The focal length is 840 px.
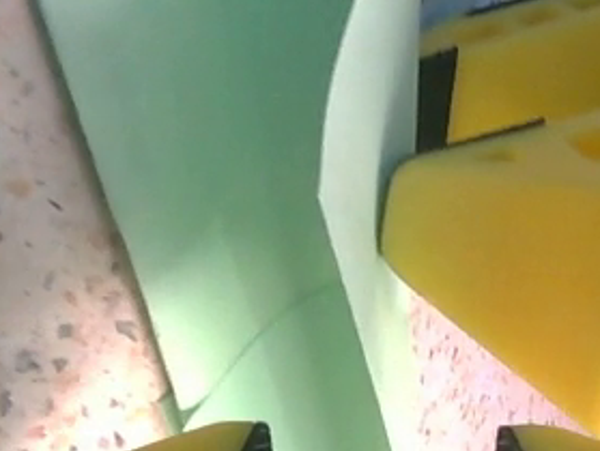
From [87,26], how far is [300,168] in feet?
0.148

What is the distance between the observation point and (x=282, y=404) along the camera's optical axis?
0.141 meters

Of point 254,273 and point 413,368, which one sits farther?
point 413,368

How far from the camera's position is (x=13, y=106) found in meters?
0.096

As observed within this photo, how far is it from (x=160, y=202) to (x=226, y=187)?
1.2 cm

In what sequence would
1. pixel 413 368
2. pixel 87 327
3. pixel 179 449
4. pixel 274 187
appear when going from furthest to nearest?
pixel 413 368
pixel 274 187
pixel 87 327
pixel 179 449

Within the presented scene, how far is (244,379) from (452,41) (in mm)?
69

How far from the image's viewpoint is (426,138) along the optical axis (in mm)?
150

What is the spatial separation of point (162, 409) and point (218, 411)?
0.036 feet

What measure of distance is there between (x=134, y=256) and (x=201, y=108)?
0.022 m

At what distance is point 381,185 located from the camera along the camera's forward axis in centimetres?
11.5

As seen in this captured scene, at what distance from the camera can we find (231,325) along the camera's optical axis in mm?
129

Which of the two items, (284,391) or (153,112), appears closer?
(153,112)

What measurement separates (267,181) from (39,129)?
4.0 cm

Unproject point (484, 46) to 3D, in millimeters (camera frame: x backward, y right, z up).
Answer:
(-144, 33, 32)

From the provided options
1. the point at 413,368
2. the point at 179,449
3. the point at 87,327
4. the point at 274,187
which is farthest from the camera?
the point at 413,368

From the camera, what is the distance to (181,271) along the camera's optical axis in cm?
12.0

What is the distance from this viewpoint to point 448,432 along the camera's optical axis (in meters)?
0.200

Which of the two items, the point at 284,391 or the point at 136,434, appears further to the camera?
the point at 284,391

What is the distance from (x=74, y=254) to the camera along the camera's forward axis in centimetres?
10.5

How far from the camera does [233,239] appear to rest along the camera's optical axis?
0.127 meters

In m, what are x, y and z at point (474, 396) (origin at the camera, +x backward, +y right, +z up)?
(-0.211, 0.044, -0.043)

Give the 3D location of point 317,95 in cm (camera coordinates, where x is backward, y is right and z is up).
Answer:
(-13.5, 0.3, 2.1)
